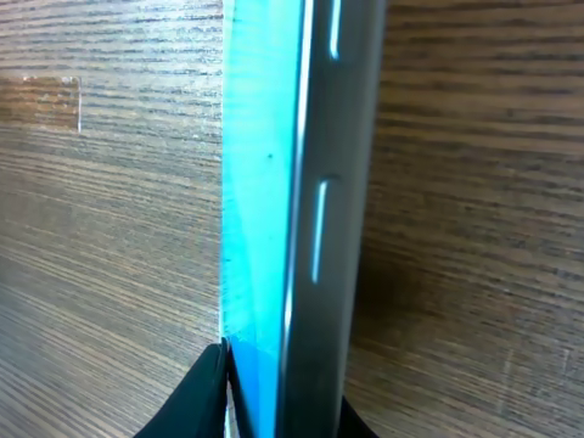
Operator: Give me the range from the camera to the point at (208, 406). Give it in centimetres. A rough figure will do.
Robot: The camera is 6 centimetres from the point at (208, 406).
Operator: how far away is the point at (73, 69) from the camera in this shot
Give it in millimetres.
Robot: Its depth is about 126 millimetres.
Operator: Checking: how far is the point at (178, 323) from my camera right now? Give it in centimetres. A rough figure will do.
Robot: That's 13 centimetres.
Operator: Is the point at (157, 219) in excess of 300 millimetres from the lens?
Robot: No.
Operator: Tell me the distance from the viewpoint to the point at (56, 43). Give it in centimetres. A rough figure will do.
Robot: It's about 13 centimetres away.
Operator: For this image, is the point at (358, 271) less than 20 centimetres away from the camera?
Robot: Yes.
